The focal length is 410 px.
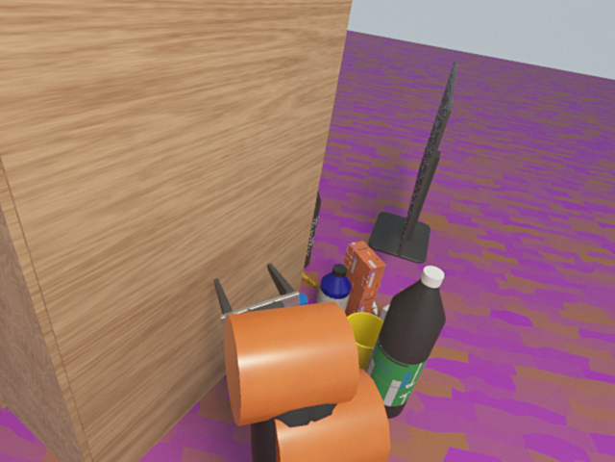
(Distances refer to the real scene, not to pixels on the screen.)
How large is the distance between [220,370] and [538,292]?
87.9 centimetres

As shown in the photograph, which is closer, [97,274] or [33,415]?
[97,274]

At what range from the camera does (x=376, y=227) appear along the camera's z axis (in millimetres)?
1242

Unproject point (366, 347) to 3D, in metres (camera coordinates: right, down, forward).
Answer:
(0.109, 0.216, 0.752)

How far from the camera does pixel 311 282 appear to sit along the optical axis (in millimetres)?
991

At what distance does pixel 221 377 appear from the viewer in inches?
29.57

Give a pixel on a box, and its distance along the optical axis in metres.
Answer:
[362,277], 0.841 metres

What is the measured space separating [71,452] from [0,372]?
15.3 cm

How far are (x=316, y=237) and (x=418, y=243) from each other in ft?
0.998

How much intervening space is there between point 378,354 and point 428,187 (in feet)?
1.869

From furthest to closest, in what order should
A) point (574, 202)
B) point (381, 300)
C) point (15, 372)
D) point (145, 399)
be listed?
point (574, 202) > point (381, 300) > point (145, 399) > point (15, 372)

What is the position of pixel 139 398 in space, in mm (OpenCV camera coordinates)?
(-227, 227, 551)

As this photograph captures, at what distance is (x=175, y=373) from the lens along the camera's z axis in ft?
1.980

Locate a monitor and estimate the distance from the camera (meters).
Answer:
[394,223], 1.276 meters

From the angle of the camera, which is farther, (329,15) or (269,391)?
(329,15)

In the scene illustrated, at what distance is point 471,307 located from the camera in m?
1.019

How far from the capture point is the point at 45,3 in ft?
0.873

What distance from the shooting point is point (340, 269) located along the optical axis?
0.843 metres

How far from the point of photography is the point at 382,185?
1.508m

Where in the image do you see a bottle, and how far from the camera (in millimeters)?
[406, 340], 621 millimeters
